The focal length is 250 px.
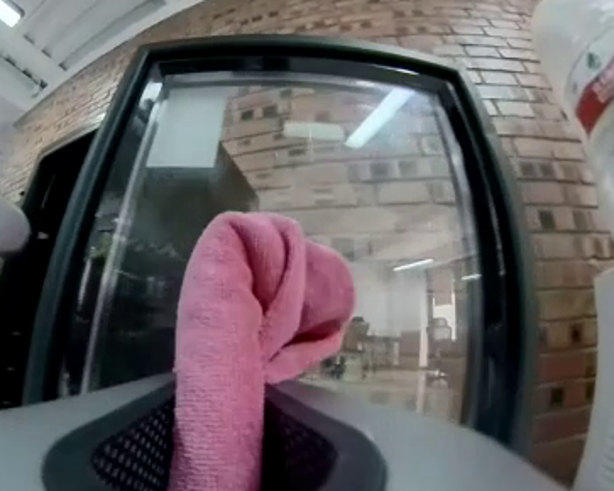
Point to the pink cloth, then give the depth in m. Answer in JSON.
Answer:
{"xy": [244, 319], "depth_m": 0.088}

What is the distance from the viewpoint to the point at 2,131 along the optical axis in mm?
1349

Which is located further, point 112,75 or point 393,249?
point 112,75

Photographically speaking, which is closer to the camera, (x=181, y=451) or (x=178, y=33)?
(x=181, y=451)

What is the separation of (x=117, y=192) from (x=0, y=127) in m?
3.52

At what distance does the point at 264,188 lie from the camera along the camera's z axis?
210 mm

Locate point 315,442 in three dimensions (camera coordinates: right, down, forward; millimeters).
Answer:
(6, 57, 66)

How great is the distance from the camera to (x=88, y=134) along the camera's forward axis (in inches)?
10.94

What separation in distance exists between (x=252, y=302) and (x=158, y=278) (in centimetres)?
11.7

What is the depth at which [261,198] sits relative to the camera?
0.679 ft

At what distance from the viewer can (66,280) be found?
125 mm

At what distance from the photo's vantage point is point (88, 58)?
1257 millimetres

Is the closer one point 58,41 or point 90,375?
point 90,375

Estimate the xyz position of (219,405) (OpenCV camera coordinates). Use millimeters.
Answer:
(-25, 52, 71)

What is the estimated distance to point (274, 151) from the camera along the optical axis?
22.1 cm

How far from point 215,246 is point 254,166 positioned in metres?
0.14

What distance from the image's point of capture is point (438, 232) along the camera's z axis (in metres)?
0.22

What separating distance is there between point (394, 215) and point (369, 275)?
0.06 m
